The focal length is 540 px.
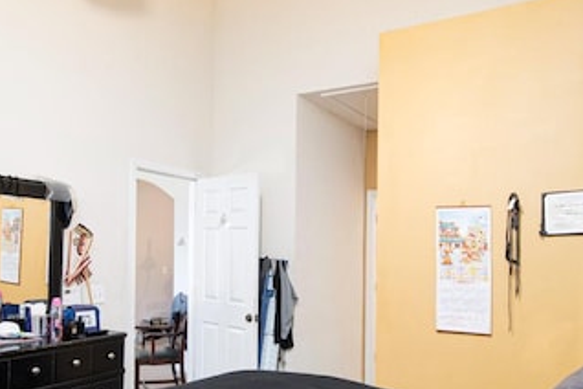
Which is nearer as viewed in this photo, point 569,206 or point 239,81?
point 569,206

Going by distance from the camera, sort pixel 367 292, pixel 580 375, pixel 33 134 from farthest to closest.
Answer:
pixel 367 292 > pixel 33 134 > pixel 580 375

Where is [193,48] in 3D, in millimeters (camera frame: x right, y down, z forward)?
(-815, -1165, 4513)

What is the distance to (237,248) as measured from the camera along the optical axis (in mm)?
4116

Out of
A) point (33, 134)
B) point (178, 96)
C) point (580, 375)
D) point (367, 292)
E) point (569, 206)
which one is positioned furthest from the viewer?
point (367, 292)

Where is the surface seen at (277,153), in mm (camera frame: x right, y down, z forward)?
(-119, -303, 4281)

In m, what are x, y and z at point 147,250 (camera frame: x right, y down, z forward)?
(-1.67, 0.66, 6.08)

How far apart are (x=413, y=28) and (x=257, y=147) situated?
1.57 metres

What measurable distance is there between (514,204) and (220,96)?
104 inches

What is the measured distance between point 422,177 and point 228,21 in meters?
2.42

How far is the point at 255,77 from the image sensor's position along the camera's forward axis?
4465 mm

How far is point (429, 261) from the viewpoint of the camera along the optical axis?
3043mm

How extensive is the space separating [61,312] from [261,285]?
4.97 feet

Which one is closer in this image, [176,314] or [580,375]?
[580,375]

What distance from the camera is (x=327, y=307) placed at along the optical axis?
4522 millimetres

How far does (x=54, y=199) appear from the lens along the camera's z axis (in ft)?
10.8

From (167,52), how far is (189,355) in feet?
7.94

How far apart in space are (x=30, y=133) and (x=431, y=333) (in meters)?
2.64

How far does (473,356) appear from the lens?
9.38 feet

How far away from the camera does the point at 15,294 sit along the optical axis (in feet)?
9.95

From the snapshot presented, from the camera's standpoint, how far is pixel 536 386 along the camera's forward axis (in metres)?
2.70

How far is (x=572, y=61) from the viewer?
283 cm

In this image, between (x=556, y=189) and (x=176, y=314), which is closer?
(x=556, y=189)
